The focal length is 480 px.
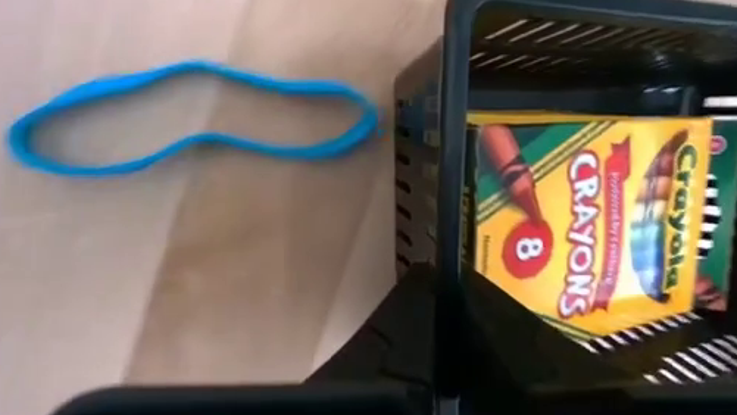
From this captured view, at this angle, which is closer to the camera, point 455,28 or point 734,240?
point 455,28

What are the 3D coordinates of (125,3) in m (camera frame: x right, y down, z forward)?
(-0.054, -0.046, 0.110)

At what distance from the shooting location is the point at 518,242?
0.432 ft

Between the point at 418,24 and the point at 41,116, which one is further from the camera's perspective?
the point at 418,24

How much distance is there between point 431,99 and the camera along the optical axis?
101mm

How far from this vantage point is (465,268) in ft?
0.334

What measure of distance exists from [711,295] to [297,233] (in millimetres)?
150

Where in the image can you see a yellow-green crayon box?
(595, 221)

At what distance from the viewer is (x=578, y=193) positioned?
136mm

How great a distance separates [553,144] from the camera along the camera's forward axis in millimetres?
130

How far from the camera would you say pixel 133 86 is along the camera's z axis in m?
0.113

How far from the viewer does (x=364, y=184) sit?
0.457 ft

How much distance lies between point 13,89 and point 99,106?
0.051ft

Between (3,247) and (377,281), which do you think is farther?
(377,281)

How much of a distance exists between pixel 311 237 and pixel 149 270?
4.1 cm

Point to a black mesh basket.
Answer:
(622,30)

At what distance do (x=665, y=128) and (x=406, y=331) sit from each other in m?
0.121

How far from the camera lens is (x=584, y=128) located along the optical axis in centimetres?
13.2

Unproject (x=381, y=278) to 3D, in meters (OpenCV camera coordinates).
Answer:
(0.004, 0.022, 0.147)
